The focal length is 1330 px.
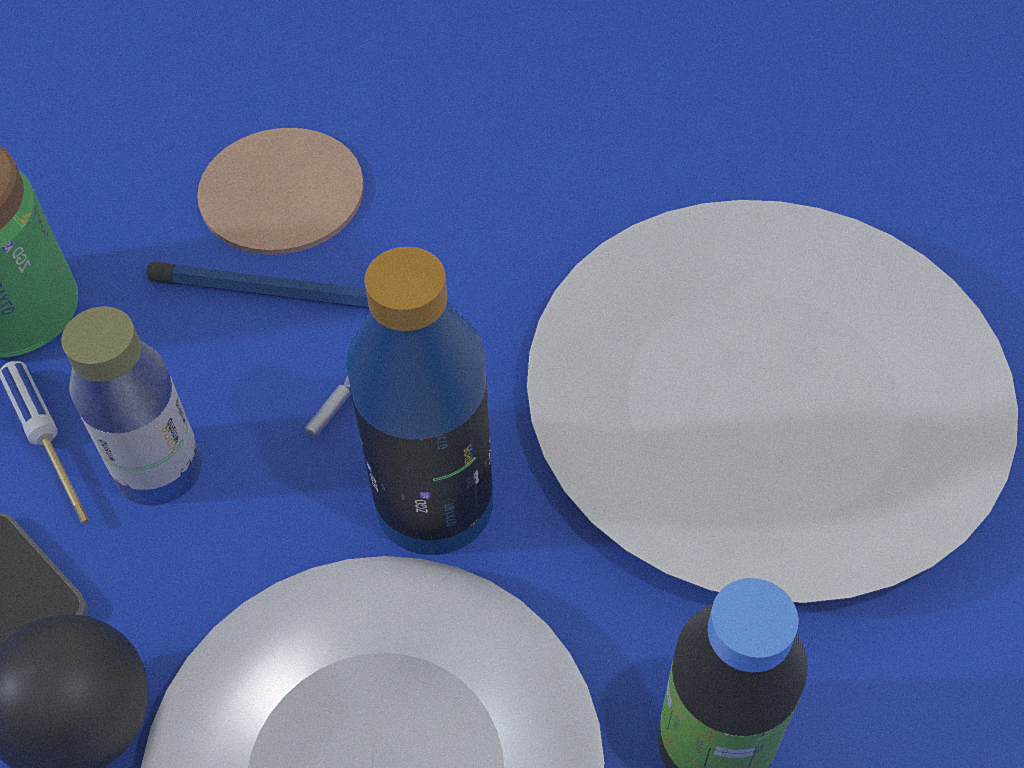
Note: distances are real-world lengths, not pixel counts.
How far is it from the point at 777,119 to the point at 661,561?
310 millimetres

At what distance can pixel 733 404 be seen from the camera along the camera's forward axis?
657mm

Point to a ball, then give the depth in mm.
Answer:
(69, 694), 515 mm

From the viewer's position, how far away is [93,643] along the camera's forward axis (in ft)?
1.74

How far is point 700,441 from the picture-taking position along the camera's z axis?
25.39 inches

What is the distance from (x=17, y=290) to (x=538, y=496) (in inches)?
10.71

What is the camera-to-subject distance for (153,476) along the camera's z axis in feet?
2.02

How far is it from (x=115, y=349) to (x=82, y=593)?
5.02 inches

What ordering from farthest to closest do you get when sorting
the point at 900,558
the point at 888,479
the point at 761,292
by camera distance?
the point at 761,292 > the point at 888,479 > the point at 900,558

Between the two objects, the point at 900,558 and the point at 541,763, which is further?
the point at 900,558

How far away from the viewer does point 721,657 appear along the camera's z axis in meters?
0.47

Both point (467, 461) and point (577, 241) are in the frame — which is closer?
point (467, 461)

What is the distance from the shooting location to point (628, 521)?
60.5cm

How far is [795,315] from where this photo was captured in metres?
0.69

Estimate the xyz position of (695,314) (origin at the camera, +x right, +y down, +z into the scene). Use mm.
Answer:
(95, -36, 689)

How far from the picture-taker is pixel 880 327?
0.68 metres

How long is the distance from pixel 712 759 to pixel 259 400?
11.41 inches

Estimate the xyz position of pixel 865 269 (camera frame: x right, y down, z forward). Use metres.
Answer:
(0.184, -0.060, 0.691)
